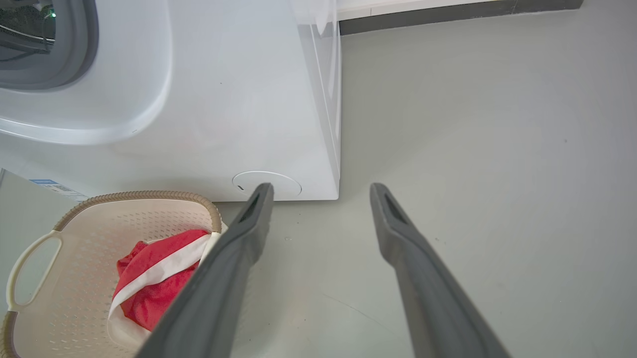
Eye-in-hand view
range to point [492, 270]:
36.7 centimeters
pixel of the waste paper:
Not in frame
